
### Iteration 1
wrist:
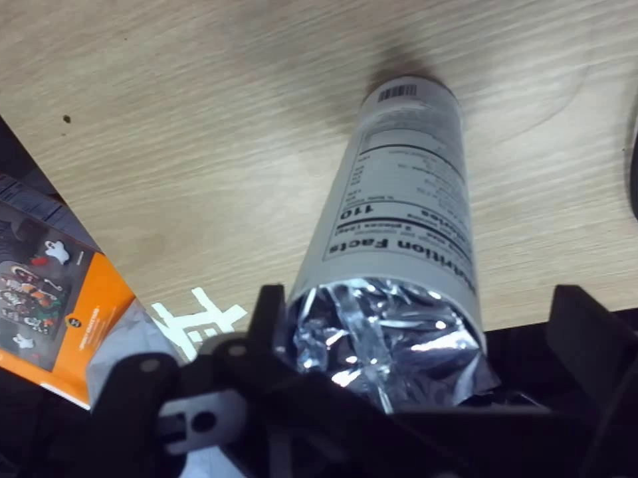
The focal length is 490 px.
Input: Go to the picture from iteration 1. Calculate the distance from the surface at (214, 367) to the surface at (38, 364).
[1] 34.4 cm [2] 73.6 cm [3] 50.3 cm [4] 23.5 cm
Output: 2

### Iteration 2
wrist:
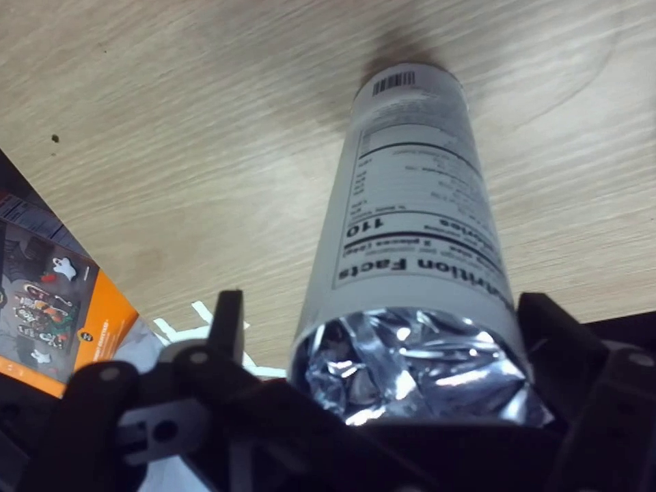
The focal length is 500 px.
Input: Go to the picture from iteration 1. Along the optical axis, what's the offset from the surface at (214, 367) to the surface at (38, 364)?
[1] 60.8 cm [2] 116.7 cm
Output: 1
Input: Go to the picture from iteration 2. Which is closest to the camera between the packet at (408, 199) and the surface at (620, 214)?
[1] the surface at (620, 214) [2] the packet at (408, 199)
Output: 2

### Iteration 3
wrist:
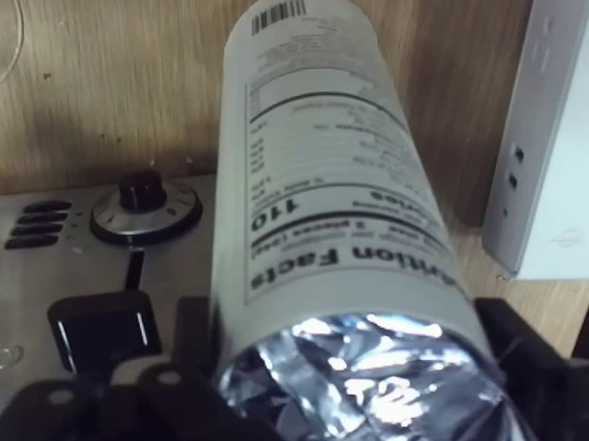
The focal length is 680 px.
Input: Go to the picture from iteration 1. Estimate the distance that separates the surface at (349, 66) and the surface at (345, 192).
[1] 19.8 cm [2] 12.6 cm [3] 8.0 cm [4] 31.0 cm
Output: 2

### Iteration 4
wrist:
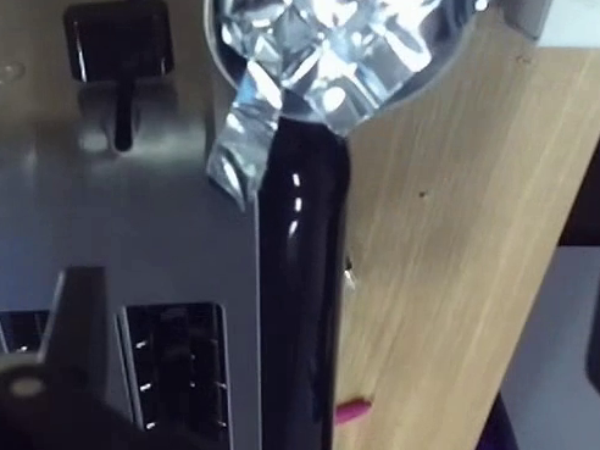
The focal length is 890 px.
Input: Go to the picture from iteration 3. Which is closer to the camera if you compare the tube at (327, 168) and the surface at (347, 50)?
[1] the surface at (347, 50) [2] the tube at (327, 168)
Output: 2
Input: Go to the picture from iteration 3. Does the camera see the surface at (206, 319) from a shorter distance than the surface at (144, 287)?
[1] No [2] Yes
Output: 2
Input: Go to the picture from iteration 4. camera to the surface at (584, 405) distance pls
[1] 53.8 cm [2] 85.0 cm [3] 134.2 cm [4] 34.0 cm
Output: 3
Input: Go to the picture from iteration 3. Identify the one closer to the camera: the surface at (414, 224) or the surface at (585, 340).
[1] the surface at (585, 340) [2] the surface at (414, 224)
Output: 2
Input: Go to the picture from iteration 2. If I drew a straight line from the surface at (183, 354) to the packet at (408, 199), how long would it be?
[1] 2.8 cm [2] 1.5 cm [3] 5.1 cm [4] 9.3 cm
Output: 4
